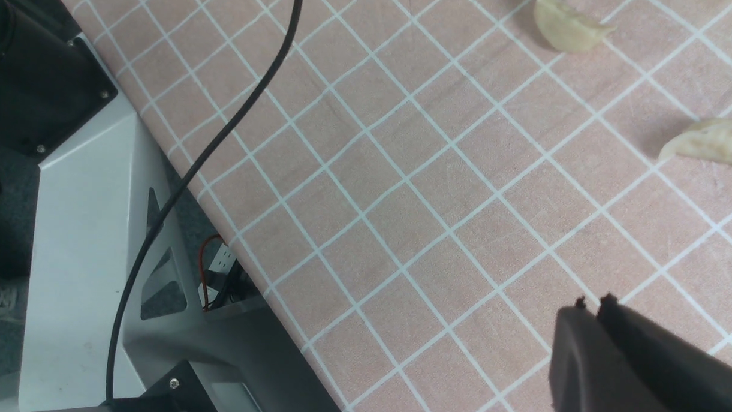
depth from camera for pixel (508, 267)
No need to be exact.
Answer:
34cm
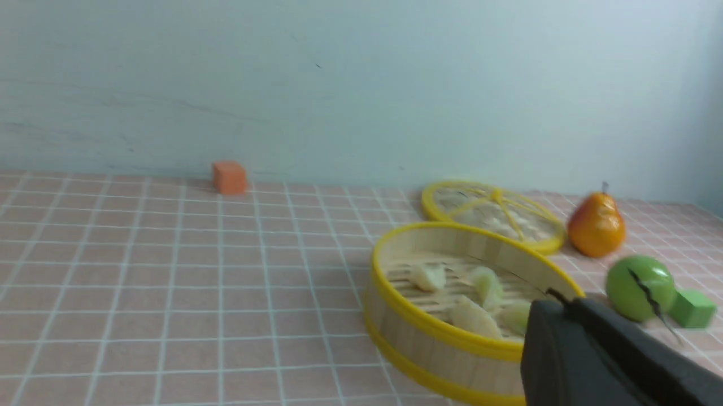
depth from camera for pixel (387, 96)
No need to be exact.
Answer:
77cm
